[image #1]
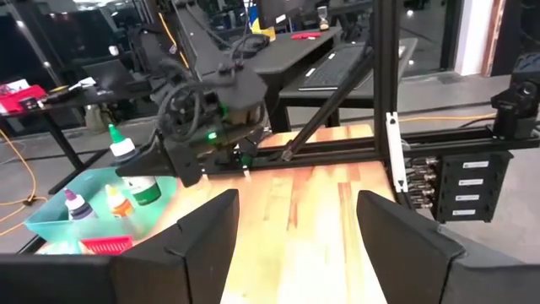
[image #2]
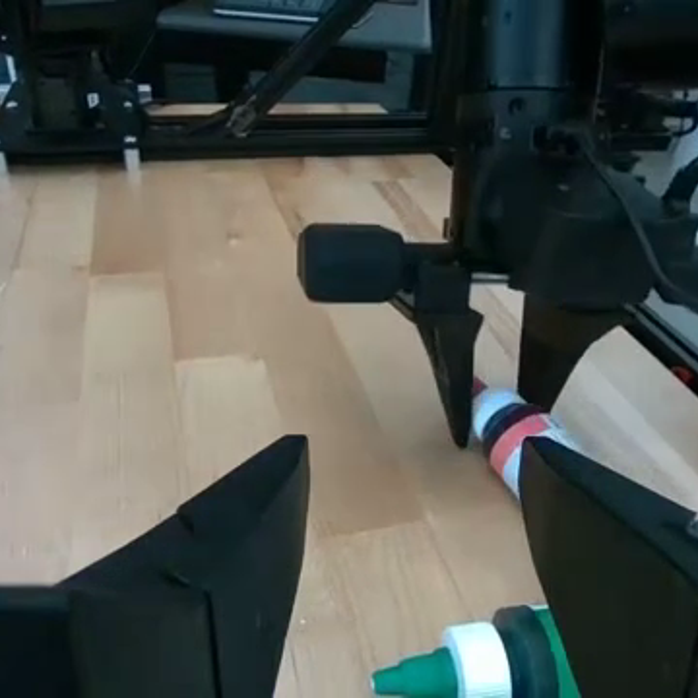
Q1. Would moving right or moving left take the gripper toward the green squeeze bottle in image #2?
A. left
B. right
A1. B. right

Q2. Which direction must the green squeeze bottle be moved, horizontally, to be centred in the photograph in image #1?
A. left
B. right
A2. B. right

